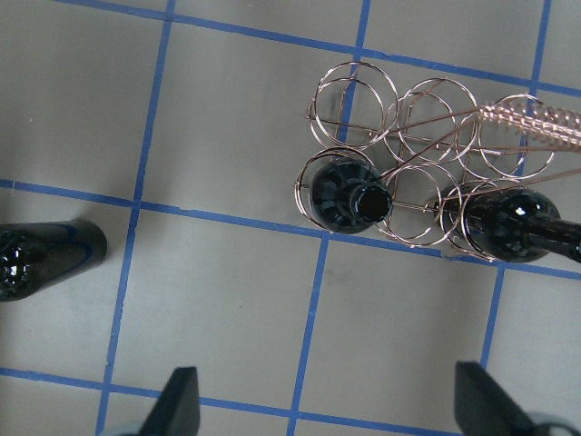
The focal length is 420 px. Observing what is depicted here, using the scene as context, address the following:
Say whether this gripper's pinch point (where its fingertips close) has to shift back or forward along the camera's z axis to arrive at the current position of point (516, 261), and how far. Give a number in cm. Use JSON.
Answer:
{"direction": "forward", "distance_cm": 22.7}

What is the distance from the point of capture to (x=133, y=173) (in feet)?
1.736

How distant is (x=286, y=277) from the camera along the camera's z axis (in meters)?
0.542

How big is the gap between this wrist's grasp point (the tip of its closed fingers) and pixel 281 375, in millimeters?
416

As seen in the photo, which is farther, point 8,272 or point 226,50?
point 226,50

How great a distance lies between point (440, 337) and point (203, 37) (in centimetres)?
49.2

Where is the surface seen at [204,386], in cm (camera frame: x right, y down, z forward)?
(-11.8, 22.2, 54.3)

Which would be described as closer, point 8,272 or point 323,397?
point 8,272

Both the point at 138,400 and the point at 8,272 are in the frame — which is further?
the point at 138,400

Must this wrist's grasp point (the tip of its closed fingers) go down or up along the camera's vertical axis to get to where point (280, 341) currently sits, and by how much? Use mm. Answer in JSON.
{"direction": "down", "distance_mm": 103}

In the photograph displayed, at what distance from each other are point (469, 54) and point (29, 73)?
0.557m

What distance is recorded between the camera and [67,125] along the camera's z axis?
0.524 m

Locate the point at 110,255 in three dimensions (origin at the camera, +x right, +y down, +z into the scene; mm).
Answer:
(-236, 51, 532)

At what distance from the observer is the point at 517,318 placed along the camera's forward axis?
55.7 centimetres

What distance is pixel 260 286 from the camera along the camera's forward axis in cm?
54.1

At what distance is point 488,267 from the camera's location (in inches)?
21.75

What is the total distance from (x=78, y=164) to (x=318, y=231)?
314mm

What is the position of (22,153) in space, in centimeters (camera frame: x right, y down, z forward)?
(-34.3, -7.8, 52.3)

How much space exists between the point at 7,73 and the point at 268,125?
1.083 ft

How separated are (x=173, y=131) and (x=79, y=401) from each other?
1.209ft

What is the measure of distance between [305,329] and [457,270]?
214mm

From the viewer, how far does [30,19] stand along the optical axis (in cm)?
51.7

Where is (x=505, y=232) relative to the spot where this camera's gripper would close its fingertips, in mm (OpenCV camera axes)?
(179, -44, 219)

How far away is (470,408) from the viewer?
13.2 centimetres

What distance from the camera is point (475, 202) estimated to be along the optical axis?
422 millimetres
